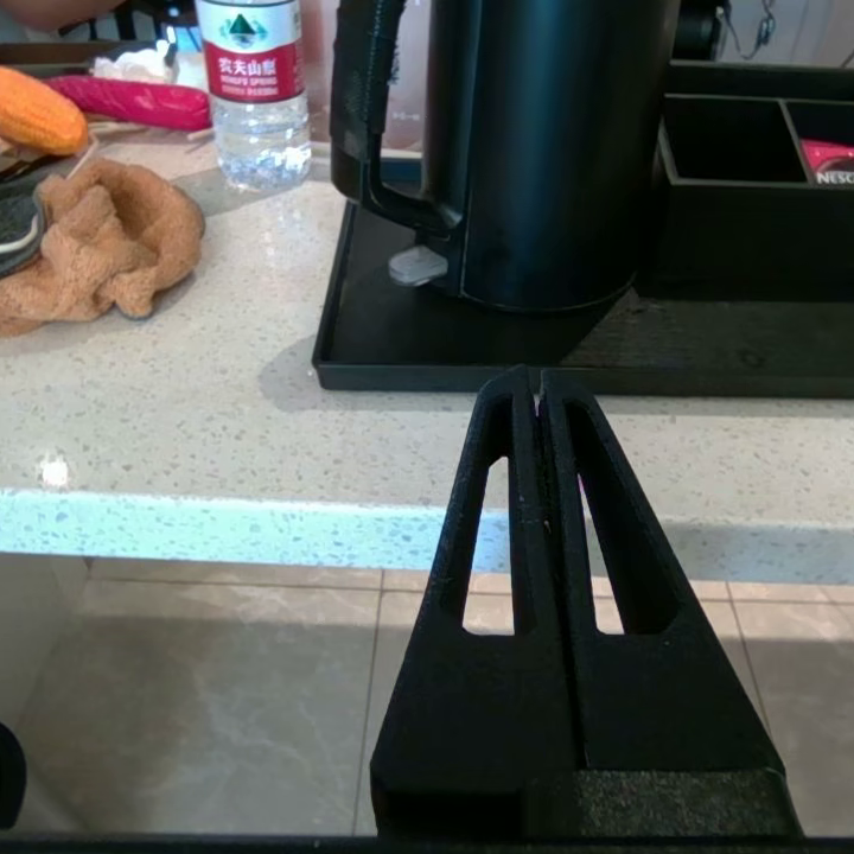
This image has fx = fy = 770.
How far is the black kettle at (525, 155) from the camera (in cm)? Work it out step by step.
Actual span: about 17.1 cm
Opposite edges: (332, 155), (652, 155)
Apparent span = 652 - 332 = 320 px
Depth = focal length * actual span / apparent span = 770 * 17.1 / 320 = 41.1 cm
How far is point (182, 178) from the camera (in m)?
0.561
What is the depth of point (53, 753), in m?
1.151
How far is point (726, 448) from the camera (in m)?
0.375
